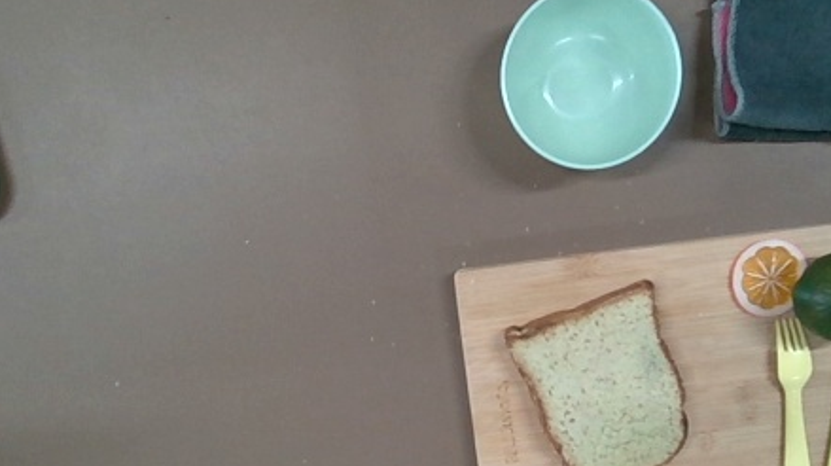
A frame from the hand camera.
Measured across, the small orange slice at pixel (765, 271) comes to 0.047m.
